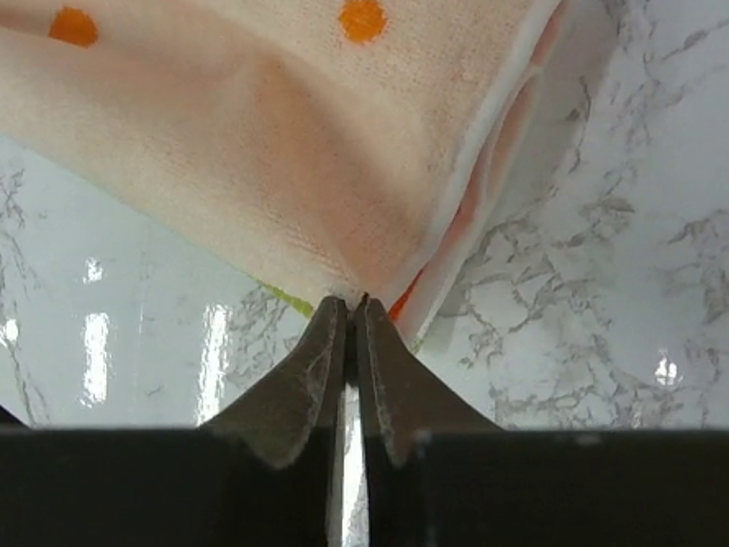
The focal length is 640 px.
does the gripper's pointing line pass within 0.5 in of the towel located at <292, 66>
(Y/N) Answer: N
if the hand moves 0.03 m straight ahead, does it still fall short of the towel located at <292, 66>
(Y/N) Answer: Y
